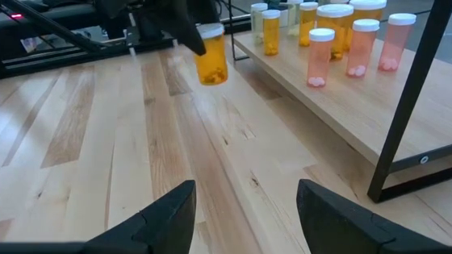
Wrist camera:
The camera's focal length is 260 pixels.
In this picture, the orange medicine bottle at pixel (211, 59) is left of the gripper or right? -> Aligning the TCP with the orange medicine bottle at pixel (211, 59) requires a shift to the left.
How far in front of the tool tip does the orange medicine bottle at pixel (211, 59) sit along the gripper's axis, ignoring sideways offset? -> Along the gripper's pointing direction, the orange medicine bottle at pixel (211, 59) lies ahead of the fingertips by 261 mm.
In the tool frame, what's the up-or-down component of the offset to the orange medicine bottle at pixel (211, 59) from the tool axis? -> In the tool frame, the up-or-down offset from the tool line to the orange medicine bottle at pixel (211, 59) is 43 mm up.
